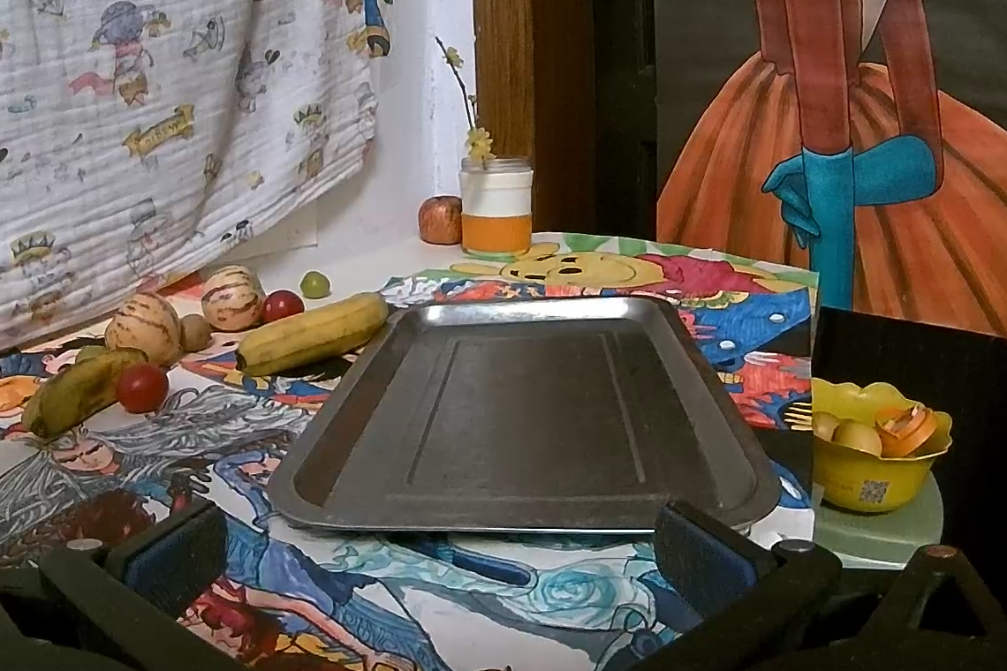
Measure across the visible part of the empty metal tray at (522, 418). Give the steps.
Real size ≈ 20.2 cm
Edges: (316, 414), (739, 414)
Size in the image = 739 - 316 = 423 px
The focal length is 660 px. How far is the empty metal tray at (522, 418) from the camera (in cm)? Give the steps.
Depth = focal length × real size / size in the image = 660 × 20.2 / 423 = 31.5 cm
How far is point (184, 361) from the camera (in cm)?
42.5
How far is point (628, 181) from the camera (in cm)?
92.7
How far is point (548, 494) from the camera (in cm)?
26.5
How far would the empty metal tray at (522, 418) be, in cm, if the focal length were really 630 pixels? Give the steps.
Depth = focal length × real size / size in the image = 630 × 20.2 / 423 = 30.1 cm
